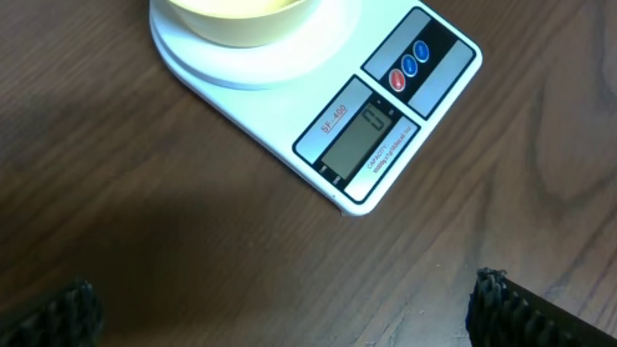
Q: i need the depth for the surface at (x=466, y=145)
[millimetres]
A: Approx. 278 millimeters
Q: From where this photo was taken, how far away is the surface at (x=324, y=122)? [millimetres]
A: Approx. 254 millimeters
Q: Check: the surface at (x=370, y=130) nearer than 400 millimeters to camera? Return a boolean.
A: True
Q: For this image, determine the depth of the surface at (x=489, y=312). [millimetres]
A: Approx. 95 millimeters
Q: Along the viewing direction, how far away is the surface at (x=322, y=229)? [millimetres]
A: Approx. 254 millimeters
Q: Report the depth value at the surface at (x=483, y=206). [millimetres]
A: Approx. 265 millimeters
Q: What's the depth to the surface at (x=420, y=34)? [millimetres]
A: Approx. 280 millimeters
